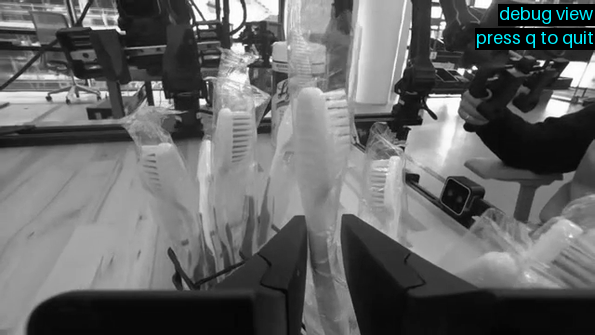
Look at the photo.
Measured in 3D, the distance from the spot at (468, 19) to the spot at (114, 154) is 77.9 cm.
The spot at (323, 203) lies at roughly 9.7 cm from the camera.
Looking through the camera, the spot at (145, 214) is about 40.6 cm away.
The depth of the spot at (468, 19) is 62.6 cm.
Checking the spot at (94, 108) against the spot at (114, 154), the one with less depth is the spot at (114, 154).
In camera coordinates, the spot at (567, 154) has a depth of 69.1 cm.
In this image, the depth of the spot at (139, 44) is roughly 37.0 cm.
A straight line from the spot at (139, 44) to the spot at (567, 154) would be 89.1 cm long.
